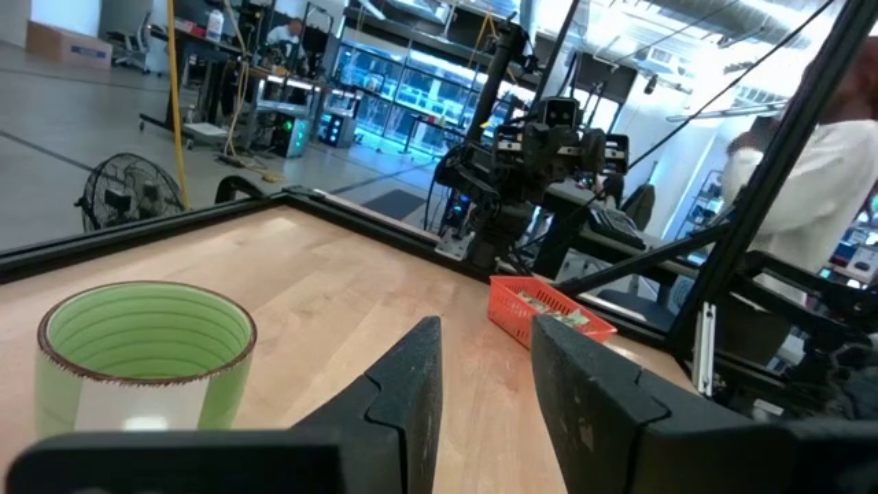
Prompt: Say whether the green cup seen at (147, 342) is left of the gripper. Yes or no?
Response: yes

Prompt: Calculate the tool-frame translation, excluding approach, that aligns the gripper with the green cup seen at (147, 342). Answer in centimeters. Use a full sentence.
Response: The sideways and vertical offset from the gripper's axis to the green cup seen at (147, 342) is 17.2 centimeters left and 7.3 centimeters down.

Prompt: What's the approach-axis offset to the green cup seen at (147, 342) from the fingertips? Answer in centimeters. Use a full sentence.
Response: Moving straight along its axis, the tool tip reaches the level of the green cup seen at (147, 342) after 11.2 centimeters.

